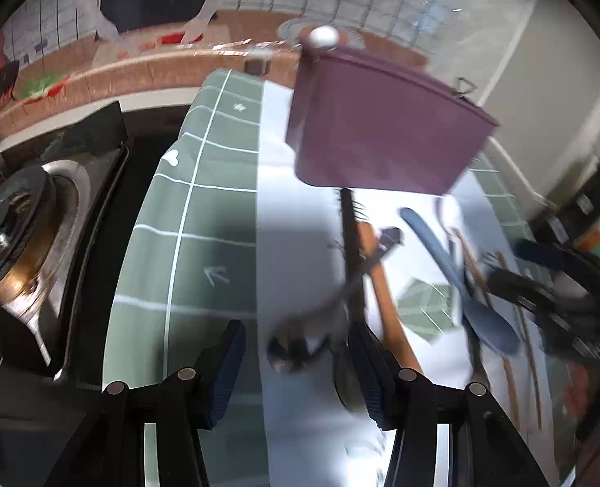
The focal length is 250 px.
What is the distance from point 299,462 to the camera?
3.53 inches

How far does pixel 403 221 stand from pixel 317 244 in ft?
0.287

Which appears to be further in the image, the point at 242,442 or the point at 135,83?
the point at 135,83

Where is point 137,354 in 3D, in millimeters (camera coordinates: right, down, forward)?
(-80, 54, 95)

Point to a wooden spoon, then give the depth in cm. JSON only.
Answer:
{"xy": [384, 286], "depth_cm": 16.1}

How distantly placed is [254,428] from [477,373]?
16.3cm

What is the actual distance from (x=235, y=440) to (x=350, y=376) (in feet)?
0.232

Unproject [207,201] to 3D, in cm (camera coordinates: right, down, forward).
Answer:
(-6.4, -3.0, 16.5)

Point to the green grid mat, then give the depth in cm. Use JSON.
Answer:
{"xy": [181, 245], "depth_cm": 13.9}

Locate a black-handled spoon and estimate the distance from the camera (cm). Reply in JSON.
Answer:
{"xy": [352, 237], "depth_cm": 18.0}

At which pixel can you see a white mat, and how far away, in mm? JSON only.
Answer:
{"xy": [295, 237], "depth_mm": 170}

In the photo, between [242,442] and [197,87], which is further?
[197,87]

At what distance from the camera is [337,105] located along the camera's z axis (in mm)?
143

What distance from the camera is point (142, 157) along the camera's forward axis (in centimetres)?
17.8

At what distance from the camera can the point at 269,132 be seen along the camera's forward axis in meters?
0.230

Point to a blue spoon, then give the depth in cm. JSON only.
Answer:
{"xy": [489, 328], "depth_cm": 14.5}

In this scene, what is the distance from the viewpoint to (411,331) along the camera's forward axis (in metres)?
0.149

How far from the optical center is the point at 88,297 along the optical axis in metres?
0.109

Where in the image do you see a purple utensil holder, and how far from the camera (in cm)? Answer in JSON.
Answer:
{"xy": [380, 128], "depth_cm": 16.1}

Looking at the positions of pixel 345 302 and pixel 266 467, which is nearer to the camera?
pixel 266 467

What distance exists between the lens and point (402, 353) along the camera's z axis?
0.131 m

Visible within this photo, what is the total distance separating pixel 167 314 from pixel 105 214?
3.85 inches

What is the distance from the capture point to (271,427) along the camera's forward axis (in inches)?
3.86
